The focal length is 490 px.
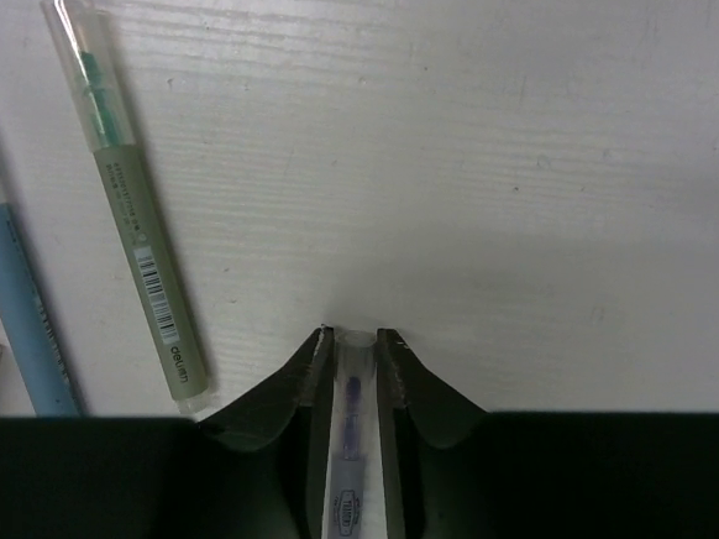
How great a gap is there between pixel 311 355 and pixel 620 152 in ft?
0.34

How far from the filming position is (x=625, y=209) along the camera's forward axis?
0.464 ft

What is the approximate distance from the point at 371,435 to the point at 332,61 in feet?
0.37

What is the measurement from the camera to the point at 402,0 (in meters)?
0.13

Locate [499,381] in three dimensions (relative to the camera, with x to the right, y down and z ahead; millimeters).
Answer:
(44, 35, 153)

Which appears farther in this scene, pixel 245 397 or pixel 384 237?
pixel 384 237

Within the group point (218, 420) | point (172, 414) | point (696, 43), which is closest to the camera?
point (218, 420)

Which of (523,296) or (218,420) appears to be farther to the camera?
(523,296)

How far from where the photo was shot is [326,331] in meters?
0.14

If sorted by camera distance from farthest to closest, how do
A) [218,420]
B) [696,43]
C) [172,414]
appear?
1. [172,414]
2. [696,43]
3. [218,420]

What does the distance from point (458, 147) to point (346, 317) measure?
0.06 metres

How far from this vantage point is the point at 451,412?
0.269ft

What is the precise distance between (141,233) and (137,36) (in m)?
0.05

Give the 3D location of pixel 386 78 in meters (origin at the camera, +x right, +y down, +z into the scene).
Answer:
(0.007, -0.053, 0.134)

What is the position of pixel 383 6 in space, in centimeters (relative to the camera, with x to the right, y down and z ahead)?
(0.6, -7.1, 13.0)

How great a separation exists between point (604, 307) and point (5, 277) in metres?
0.18

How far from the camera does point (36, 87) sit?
0.13m

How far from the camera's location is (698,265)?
145 millimetres

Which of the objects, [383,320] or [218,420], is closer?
[218,420]

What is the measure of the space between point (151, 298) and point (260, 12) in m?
0.09

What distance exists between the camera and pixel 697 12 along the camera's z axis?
13.1 cm

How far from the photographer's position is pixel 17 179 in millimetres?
140

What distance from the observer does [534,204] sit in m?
0.14
